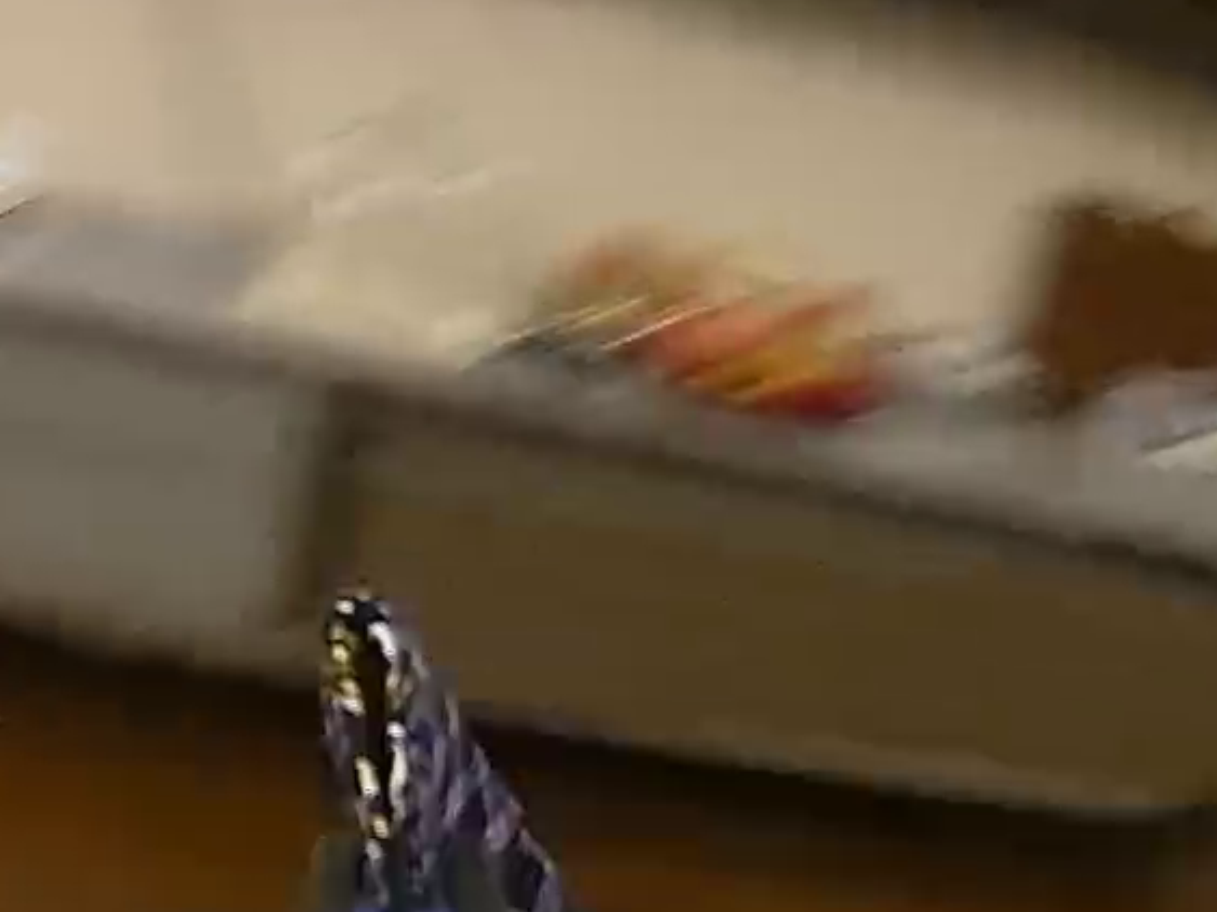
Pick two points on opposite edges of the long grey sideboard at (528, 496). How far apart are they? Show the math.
Real size: about 31.2 cm
Edges: (487, 710), (553, 369)
Apparent size = sqrt((553 - 487)^2 + (710 - 369)^2) = 347 px
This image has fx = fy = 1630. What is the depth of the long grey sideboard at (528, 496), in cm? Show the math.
Distance = focal length * real size / apparent size = 1630 * 31.2 / 347 = 146.6 cm
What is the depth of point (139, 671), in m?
1.64
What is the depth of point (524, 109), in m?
1.60
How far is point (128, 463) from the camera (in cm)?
140.7
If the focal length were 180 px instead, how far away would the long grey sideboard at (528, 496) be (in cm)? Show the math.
Distance = focal length * real size / apparent size = 180 * 31.2 / 347 = 16.2 cm
